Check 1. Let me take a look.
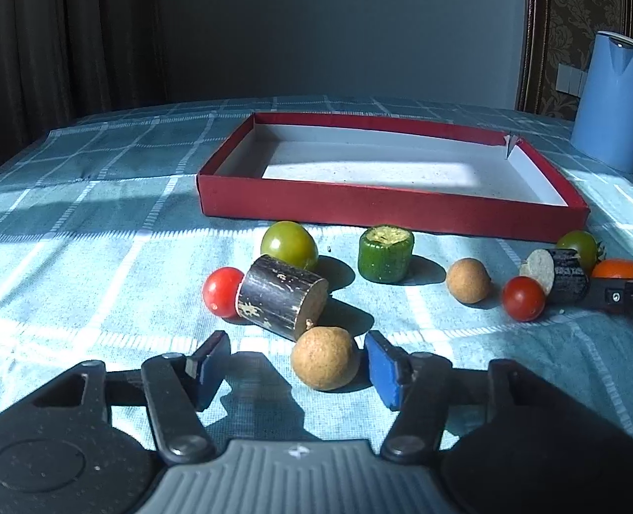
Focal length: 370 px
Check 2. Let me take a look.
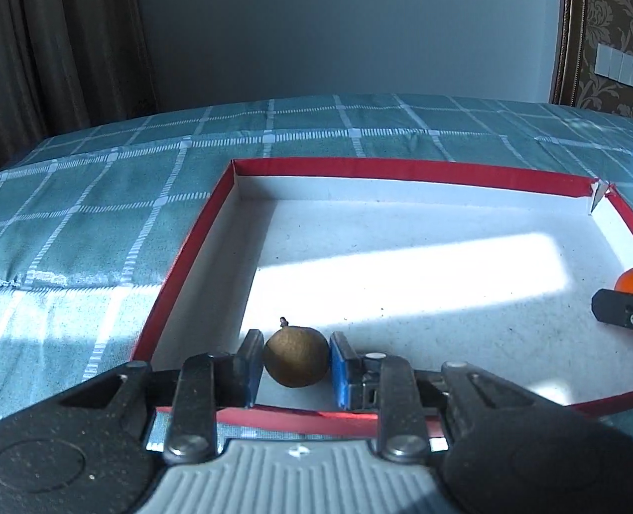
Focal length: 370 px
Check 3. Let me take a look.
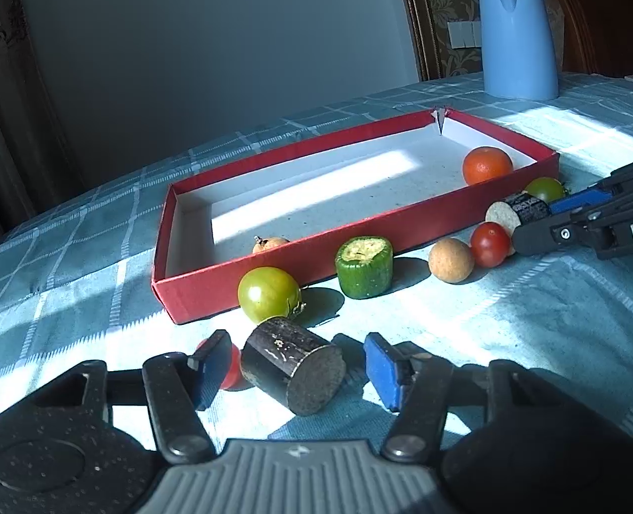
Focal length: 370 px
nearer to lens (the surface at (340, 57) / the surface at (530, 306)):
The surface at (530, 306).
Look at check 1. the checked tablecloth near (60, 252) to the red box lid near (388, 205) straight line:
24.2cm.
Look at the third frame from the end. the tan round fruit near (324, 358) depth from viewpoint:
14.1cm.
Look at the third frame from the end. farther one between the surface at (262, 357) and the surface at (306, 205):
The surface at (306, 205).
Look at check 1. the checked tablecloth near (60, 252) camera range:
22.8cm.
